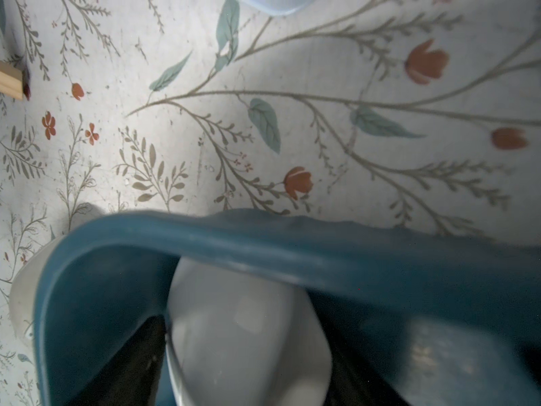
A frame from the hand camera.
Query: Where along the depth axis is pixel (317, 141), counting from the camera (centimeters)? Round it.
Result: About 9 centimeters from the camera.
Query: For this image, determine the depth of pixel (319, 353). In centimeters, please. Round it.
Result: Depth: 7 centimeters.
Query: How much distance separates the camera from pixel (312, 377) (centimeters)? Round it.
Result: About 7 centimeters from the camera.
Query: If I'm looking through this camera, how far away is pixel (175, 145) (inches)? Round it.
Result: 4 inches.
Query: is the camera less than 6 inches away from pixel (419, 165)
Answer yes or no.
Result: yes
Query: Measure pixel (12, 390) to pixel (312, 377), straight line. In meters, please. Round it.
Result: About 0.38 meters, straight-line.
